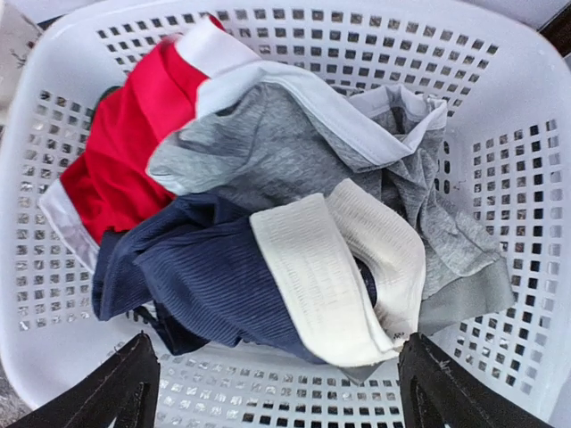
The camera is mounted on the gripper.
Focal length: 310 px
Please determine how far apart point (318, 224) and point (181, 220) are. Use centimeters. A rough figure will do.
7
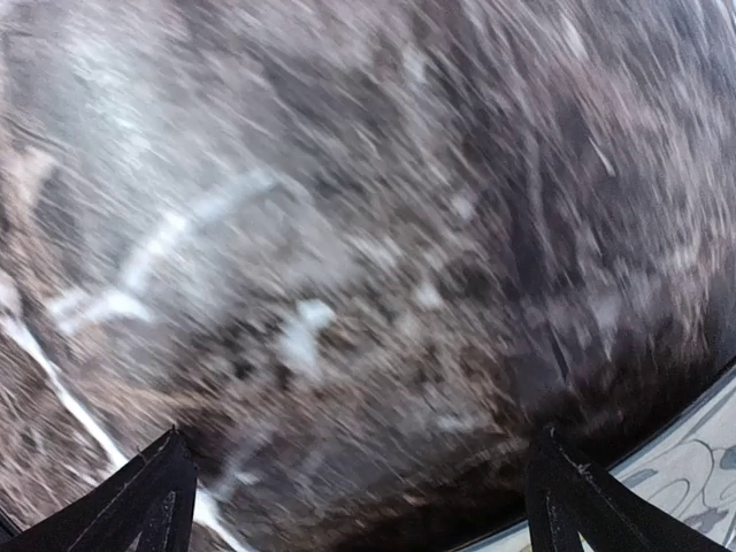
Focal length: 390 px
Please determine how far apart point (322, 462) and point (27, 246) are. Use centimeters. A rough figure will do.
10
